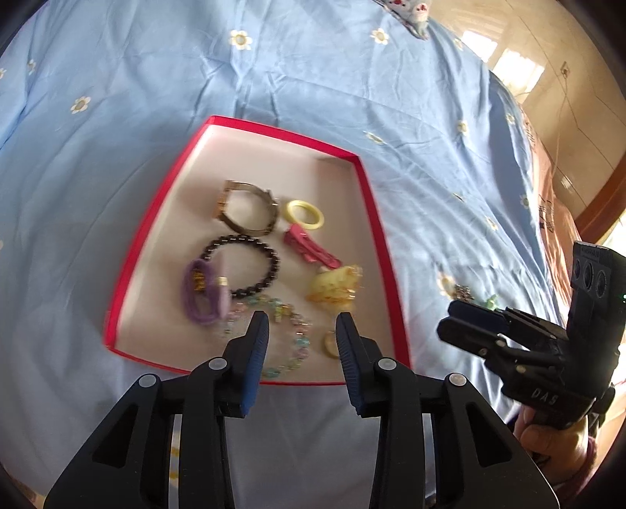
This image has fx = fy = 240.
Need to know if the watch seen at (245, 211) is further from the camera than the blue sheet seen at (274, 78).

No.

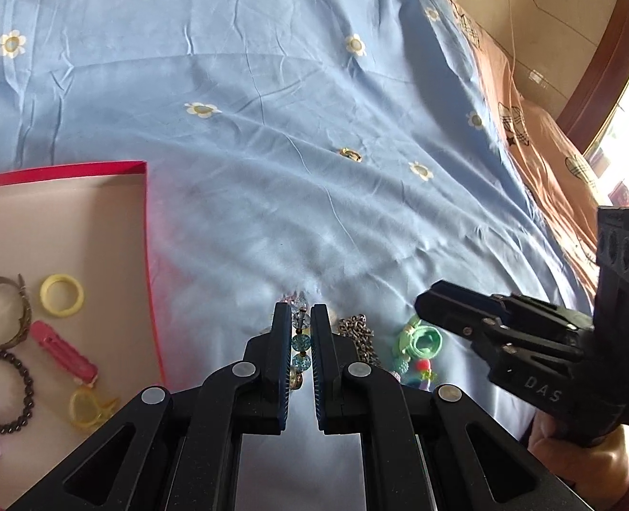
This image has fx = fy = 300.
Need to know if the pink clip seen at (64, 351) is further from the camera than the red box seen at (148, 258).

No.

